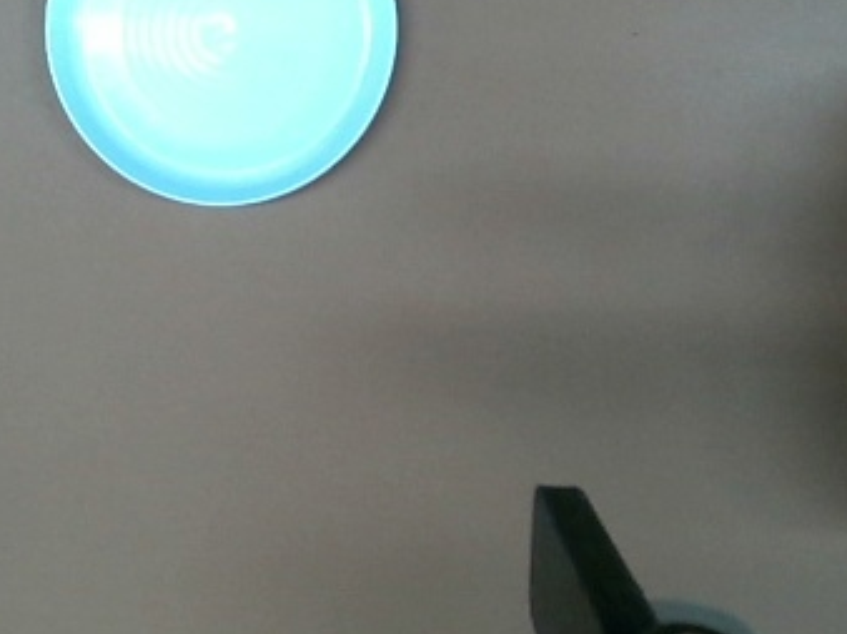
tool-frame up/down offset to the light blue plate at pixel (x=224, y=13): 11.6 cm up.
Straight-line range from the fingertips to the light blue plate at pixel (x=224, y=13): 38.7 cm.
